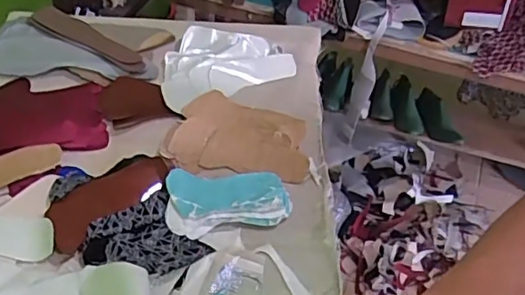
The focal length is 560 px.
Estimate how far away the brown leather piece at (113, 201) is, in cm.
82.8
